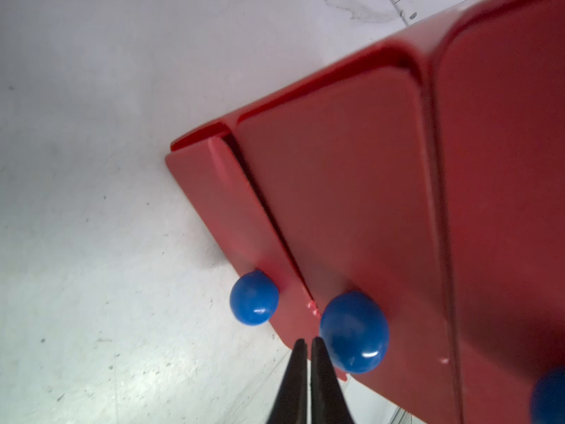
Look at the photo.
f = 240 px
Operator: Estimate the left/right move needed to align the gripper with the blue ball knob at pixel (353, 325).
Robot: Around 2.3 cm right.
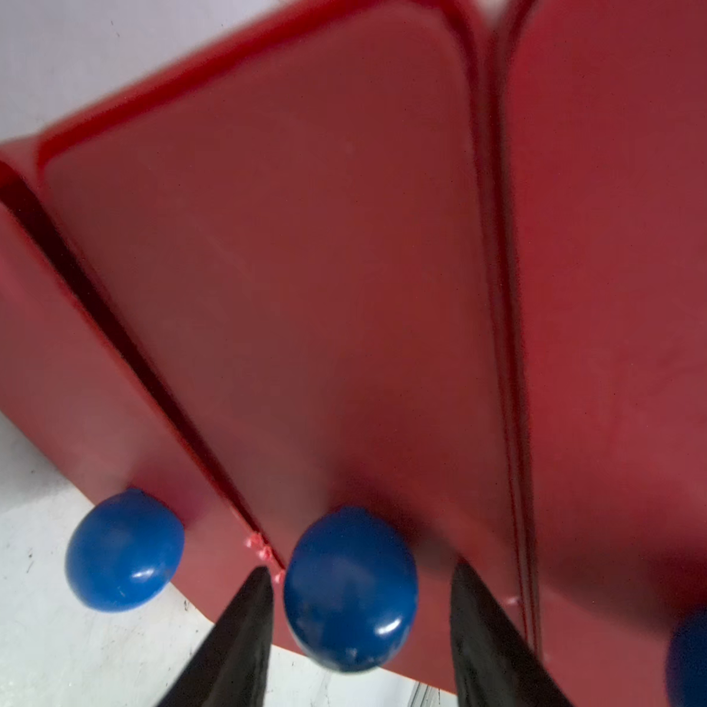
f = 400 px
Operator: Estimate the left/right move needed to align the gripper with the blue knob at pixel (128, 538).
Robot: Around 5.9 cm left.
